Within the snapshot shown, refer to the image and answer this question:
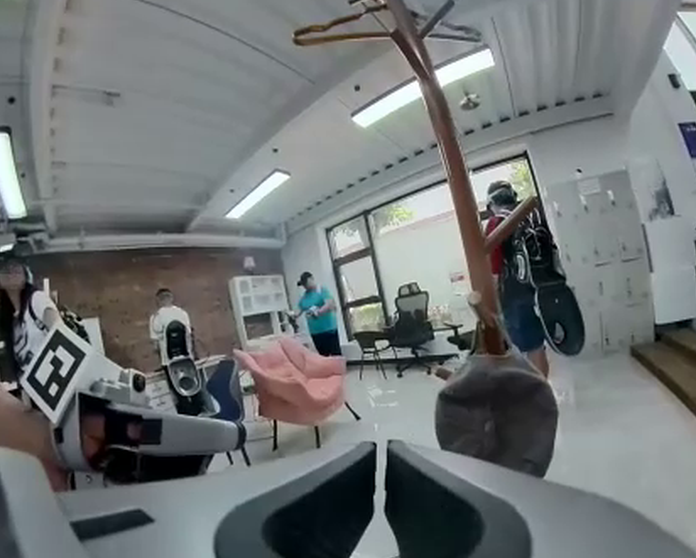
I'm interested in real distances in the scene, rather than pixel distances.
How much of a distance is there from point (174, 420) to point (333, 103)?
109.68 inches

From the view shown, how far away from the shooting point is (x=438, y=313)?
327.8 centimetres

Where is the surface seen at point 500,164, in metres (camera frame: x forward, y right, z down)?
(3.057, 2.054, -1.660)

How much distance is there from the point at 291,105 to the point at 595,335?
3701 mm

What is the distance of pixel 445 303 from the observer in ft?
11.615

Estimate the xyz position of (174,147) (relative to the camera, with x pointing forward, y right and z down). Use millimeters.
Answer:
(2322, -1790, -1367)

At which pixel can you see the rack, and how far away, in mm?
(450, 149), 337 mm

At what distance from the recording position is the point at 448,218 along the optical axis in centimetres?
353.4

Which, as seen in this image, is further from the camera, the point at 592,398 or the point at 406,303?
the point at 406,303

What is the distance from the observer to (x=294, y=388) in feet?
5.663

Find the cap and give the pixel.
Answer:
(497, 416)

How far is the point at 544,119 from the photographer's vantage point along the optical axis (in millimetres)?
2355

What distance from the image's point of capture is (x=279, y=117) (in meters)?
2.247

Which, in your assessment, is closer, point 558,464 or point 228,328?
point 558,464

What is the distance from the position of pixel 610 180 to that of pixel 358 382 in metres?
3.741

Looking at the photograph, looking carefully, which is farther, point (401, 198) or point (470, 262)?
point (401, 198)

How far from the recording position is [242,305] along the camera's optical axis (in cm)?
422.6

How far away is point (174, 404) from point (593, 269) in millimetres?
4988

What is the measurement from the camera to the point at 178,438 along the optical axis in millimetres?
139
